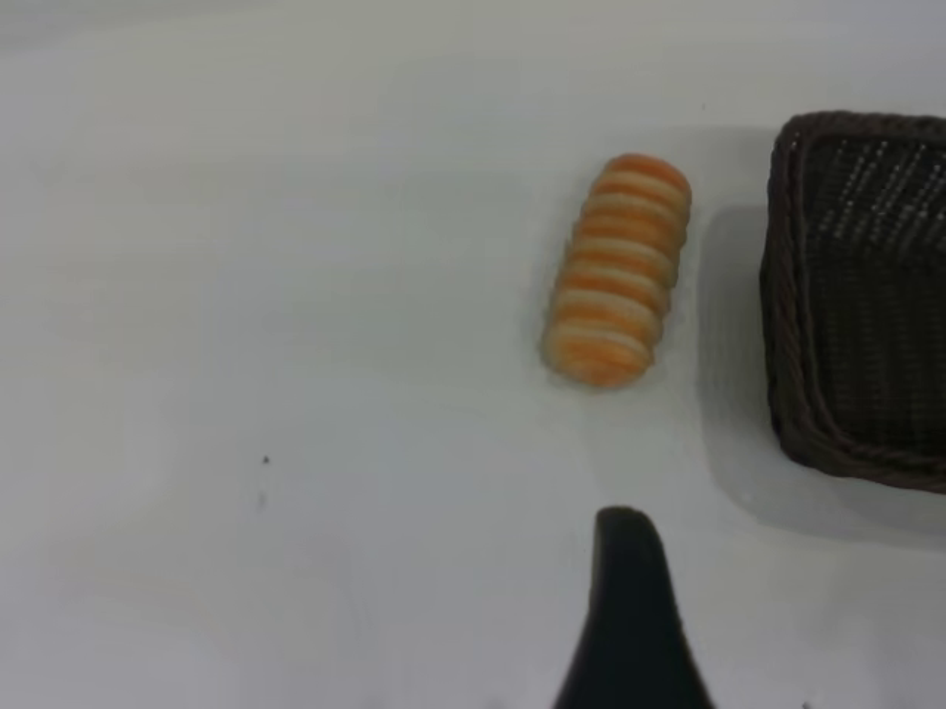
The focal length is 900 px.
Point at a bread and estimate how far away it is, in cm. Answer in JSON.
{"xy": [618, 271], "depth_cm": 49.8}
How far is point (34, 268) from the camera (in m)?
0.520
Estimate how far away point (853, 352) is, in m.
0.520
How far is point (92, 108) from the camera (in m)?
0.566
